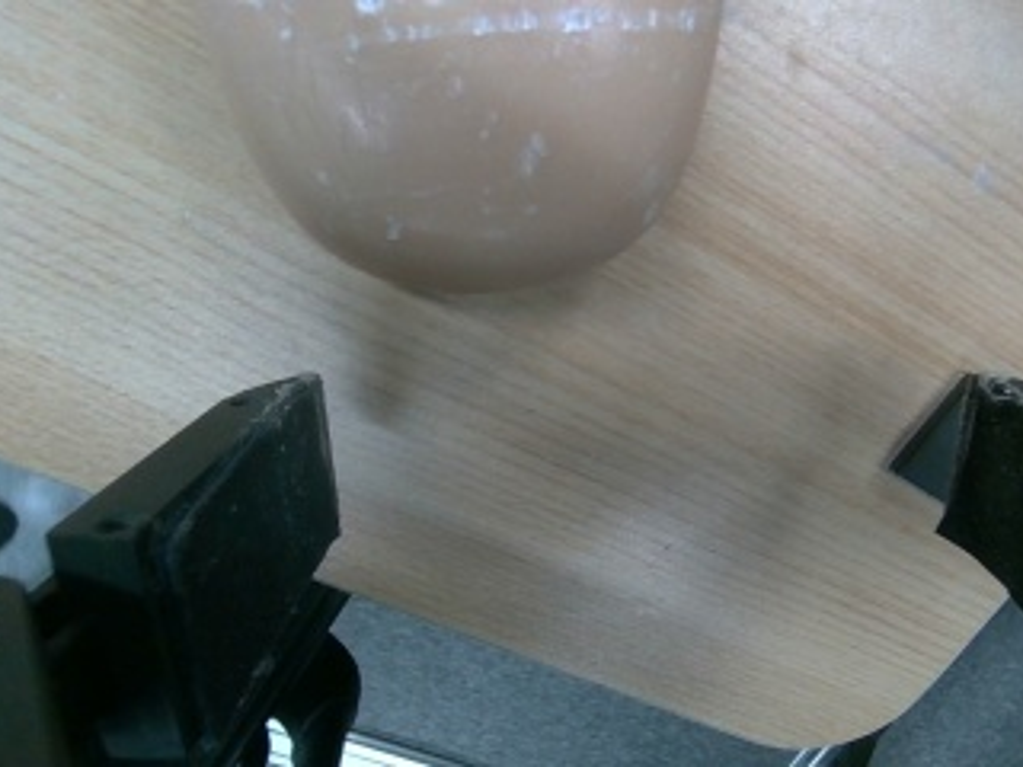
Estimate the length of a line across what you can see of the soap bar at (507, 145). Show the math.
Real size: about 4.9 cm
Edges: (250, 145), (692, 145)
Size in the image = 692 - 250 = 442 px
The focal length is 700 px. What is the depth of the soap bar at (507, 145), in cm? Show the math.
Depth = focal length * real size / size in the image = 700 * 4.9 / 442 = 7.8 cm
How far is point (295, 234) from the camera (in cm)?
9.9
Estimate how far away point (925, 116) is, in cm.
9.8
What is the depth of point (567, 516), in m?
0.119
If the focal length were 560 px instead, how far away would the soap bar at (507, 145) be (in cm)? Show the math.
Depth = focal length * real size / size in the image = 560 * 4.9 / 442 = 6.2 cm
